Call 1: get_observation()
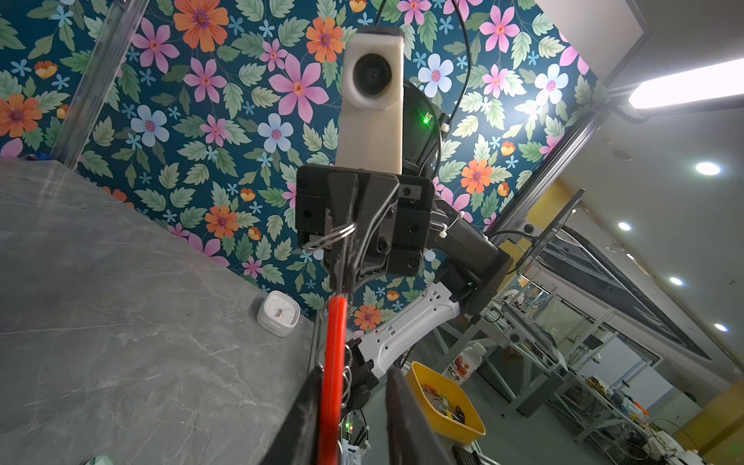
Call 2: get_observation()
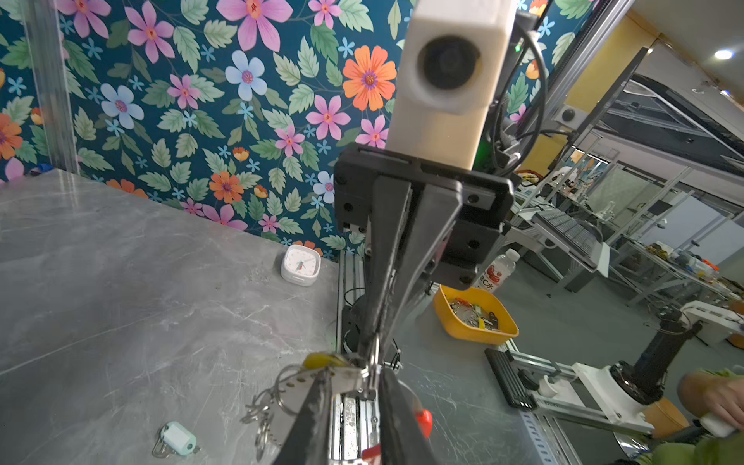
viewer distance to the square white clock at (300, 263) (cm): 64.5
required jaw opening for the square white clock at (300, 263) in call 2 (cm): 9.5
